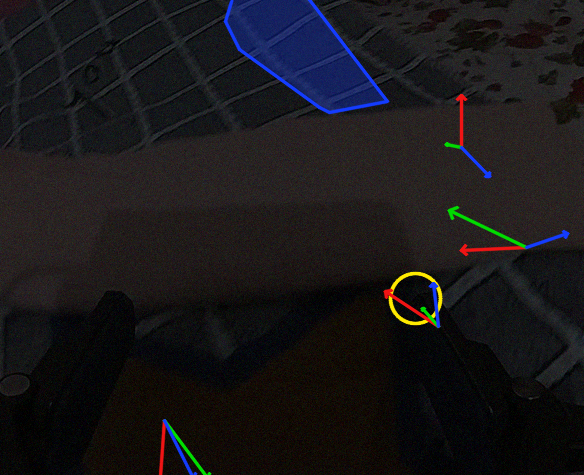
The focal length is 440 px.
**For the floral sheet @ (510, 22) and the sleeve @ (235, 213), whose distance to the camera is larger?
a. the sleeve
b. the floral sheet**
b

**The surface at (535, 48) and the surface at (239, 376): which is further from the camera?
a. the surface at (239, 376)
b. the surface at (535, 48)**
b

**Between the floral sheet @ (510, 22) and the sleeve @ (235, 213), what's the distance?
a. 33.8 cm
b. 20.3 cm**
b

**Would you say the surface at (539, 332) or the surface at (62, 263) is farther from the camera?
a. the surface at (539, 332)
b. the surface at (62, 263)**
b

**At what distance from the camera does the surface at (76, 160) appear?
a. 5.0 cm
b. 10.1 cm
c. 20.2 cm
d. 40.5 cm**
c

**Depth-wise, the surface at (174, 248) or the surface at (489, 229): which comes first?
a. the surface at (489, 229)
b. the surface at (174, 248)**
a

